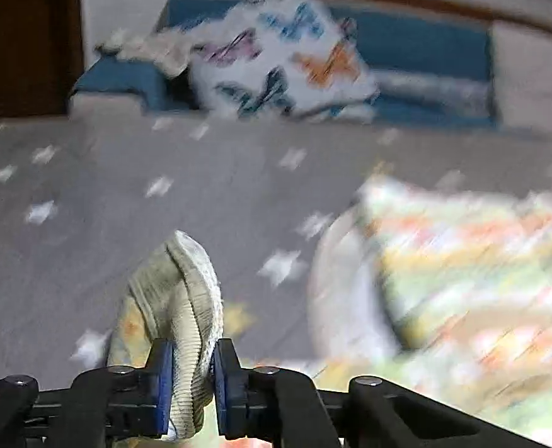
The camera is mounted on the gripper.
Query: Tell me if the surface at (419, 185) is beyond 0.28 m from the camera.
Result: Yep.
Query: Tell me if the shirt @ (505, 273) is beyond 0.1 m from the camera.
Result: Yep.
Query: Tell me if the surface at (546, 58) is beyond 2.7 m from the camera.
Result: Nope.
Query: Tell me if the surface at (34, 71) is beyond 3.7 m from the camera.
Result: Nope.
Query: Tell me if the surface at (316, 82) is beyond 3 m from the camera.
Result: Nope.
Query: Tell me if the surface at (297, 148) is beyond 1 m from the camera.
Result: Nope.
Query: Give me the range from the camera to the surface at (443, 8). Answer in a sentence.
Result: It's roughly 2.09 m from the lens.
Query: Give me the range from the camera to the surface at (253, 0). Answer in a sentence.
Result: That's 1.58 m.
